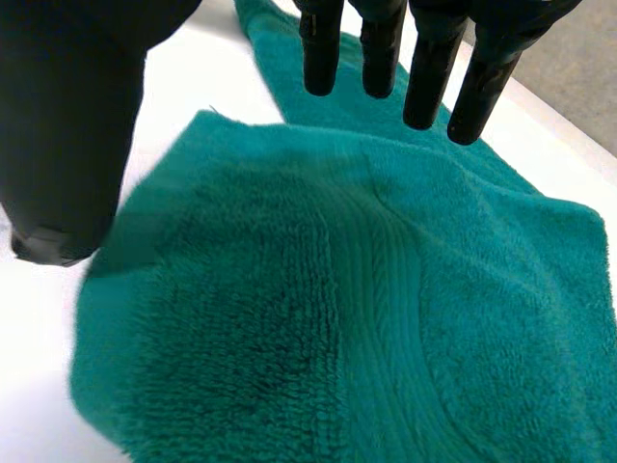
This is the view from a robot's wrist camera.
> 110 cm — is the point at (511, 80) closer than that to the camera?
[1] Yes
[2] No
1
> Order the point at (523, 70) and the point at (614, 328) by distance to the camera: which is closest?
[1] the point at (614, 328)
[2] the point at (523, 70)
1
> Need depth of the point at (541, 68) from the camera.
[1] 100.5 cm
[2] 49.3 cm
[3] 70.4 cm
3
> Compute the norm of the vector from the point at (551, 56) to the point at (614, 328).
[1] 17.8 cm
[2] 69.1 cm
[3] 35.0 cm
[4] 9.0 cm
2
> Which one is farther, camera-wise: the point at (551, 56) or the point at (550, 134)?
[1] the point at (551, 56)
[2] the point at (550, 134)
1
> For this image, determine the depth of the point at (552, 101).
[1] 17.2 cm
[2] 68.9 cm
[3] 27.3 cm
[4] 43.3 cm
2
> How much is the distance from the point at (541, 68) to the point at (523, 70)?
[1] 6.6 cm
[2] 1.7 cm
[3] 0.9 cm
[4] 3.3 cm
4
